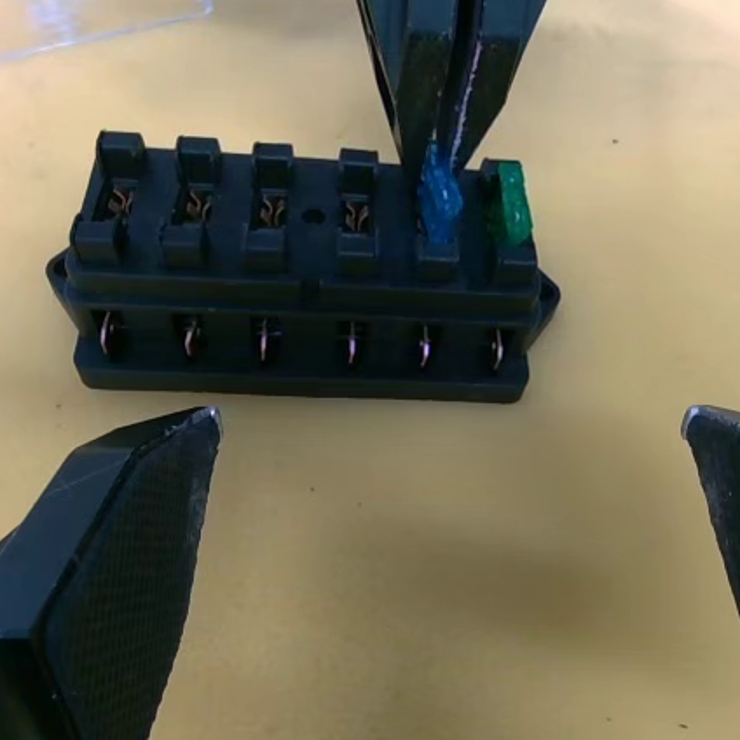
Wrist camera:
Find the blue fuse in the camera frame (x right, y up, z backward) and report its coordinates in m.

(0.009, 0.031, -0.125)

